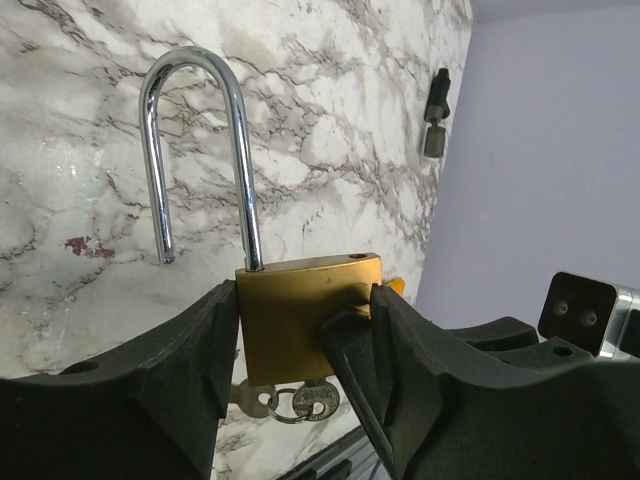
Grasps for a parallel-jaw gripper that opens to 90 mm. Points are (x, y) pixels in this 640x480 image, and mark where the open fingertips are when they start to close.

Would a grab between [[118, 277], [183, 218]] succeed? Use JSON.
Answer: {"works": true}

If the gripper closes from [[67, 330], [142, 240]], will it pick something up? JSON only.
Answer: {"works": false, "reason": "finger_hits_object"}

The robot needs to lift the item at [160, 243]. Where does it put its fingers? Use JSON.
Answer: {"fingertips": [[111, 280], [179, 200]]}

